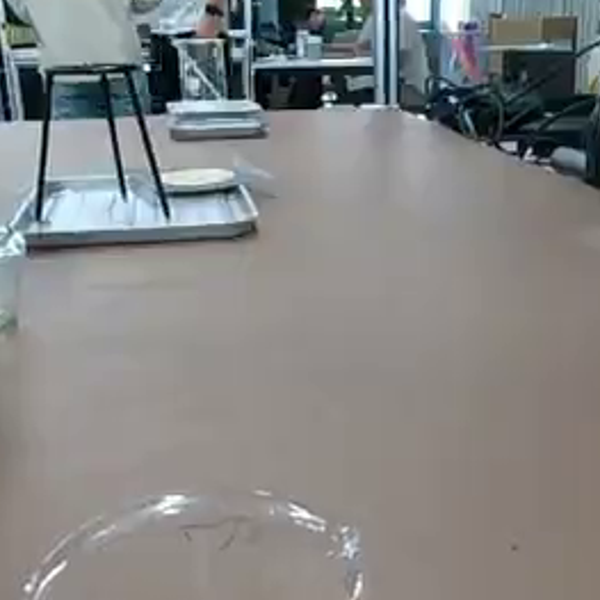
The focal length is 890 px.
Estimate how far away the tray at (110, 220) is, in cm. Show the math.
True span: about 20.3 cm
Edge pixels: (16, 215), (253, 203)
Apparent span = sqrt((253 - 16)^2 + (215 - 203)^2) = 237 px
Depth = focal length * true span / apparent span = 890 * 20.3 / 237 = 76.2 cm
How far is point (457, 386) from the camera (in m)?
0.417
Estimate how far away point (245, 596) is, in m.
0.202
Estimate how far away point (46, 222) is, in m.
0.736
